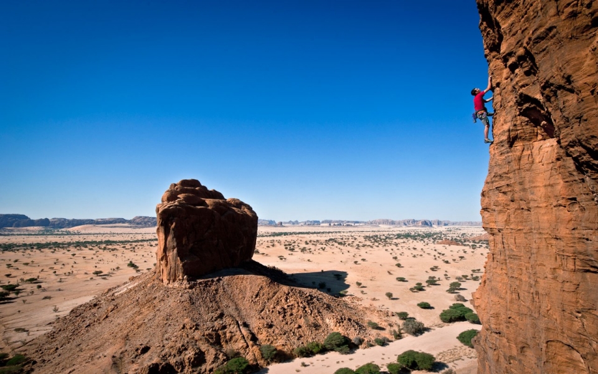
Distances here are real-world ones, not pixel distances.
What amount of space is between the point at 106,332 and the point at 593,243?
2898cm

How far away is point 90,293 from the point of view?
40.2 m

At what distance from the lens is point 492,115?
10.1 metres

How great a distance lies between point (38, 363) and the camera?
2089 centimetres

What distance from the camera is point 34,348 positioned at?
76.1 ft

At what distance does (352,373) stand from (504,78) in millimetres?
17969

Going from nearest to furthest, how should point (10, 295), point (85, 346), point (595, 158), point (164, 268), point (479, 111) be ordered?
point (595, 158)
point (479, 111)
point (85, 346)
point (164, 268)
point (10, 295)

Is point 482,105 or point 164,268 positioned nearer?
point 482,105

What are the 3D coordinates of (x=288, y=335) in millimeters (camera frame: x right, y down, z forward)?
(-852, 11616, 22828)

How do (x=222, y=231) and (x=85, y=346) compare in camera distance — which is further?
(x=222, y=231)

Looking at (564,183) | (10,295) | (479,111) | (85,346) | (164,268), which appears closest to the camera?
(564,183)

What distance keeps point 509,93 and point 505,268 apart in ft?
17.9

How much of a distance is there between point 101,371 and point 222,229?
1468 cm

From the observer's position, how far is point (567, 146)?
6148 millimetres

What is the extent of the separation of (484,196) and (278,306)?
63.3 feet

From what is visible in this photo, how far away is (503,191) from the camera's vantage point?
9.25 metres

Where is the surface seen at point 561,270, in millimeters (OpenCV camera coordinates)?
(6435, 2038, 7156)

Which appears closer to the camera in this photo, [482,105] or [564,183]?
[564,183]

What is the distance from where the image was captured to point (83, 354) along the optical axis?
20781 mm

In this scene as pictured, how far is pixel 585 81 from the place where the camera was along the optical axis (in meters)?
5.33

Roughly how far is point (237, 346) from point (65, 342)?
14155 millimetres

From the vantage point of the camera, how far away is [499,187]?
9.45 metres

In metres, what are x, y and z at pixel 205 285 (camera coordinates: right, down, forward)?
(-8.20, 8.64, 25.70)
